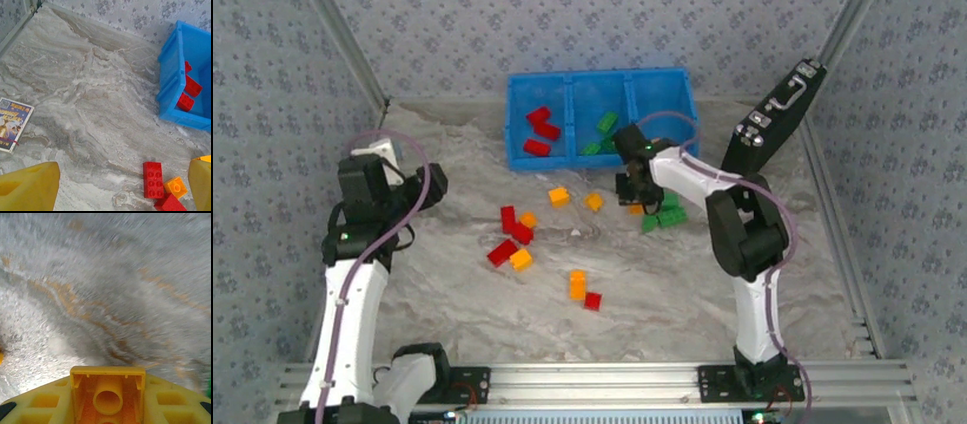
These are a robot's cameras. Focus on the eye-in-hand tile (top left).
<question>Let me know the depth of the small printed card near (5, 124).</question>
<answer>29.1 cm.</answer>
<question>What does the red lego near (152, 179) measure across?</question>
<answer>3.6 cm.</answer>
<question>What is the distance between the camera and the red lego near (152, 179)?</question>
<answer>32.1 cm.</answer>
